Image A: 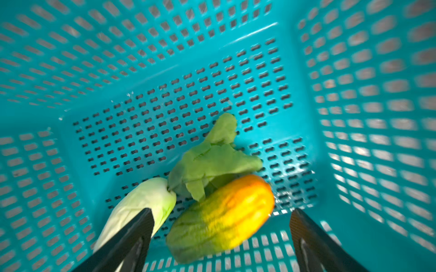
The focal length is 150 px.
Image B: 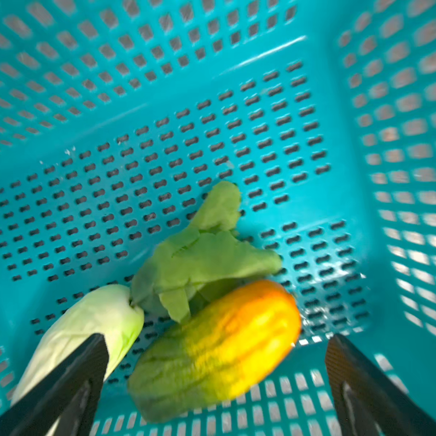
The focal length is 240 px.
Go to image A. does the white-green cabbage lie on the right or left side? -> left
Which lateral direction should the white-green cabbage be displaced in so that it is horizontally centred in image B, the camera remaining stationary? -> right
